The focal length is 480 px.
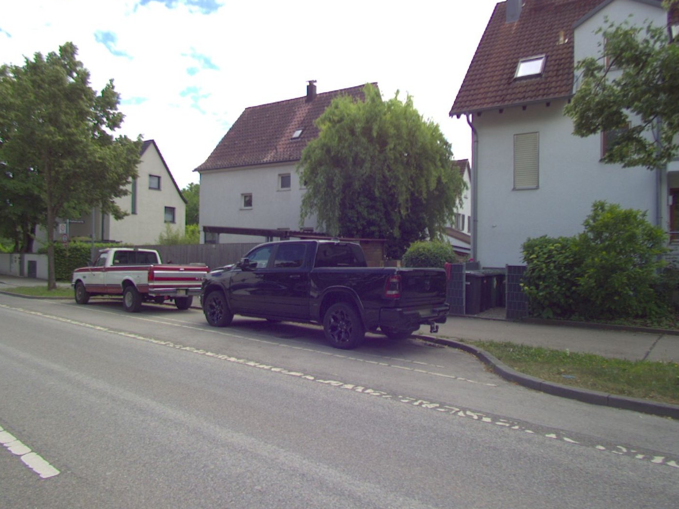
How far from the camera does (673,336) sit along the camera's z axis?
29.9ft

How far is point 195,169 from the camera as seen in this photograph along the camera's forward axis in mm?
26769

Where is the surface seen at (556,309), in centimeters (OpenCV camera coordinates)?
(476, 117, 1081)

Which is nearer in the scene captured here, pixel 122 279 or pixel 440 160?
pixel 122 279

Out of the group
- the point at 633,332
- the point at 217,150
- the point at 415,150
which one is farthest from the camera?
the point at 217,150

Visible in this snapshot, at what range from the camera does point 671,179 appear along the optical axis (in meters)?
13.0

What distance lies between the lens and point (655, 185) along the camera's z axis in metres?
12.8

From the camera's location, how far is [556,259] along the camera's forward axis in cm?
1091

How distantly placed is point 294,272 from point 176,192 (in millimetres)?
36777

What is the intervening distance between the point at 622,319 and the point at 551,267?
1658 mm

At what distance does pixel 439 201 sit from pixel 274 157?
8.83 metres

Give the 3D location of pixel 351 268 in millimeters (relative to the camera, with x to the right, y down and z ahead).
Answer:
(211, 244, 8476)

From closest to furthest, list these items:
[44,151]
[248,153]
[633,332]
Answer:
1. [633,332]
2. [44,151]
3. [248,153]

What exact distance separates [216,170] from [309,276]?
61.3 ft

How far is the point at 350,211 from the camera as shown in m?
17.9

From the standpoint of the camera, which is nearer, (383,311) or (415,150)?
(383,311)

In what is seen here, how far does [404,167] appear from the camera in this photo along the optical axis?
18.4m

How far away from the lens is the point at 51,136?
17.7 metres

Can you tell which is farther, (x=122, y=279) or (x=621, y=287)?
(x=122, y=279)

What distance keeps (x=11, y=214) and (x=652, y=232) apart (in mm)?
40126

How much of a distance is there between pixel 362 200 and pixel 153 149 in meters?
29.0

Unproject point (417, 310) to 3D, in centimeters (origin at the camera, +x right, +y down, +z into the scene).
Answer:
(133, 93, 830)

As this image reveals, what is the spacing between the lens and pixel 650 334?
929 centimetres
